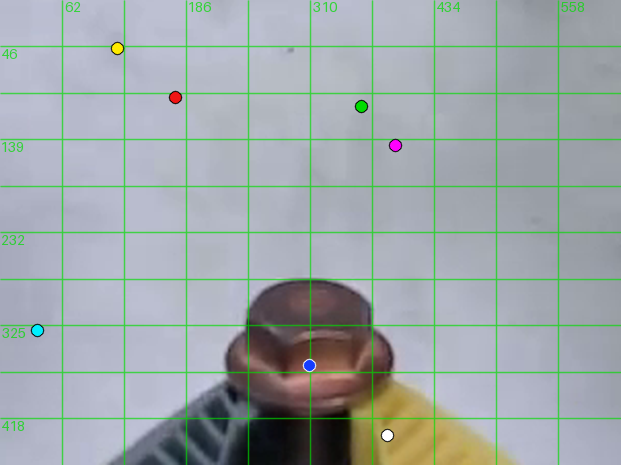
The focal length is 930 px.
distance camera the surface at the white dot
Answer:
I'd say 11.4 cm.
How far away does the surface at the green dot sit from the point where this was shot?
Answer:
23.2 cm.
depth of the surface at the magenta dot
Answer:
Its depth is about 23.4 cm.
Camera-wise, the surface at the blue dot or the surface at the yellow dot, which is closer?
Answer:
I'd say the surface at the blue dot.
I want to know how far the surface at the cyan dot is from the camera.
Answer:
25.8 cm.
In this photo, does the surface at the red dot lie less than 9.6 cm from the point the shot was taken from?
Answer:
no
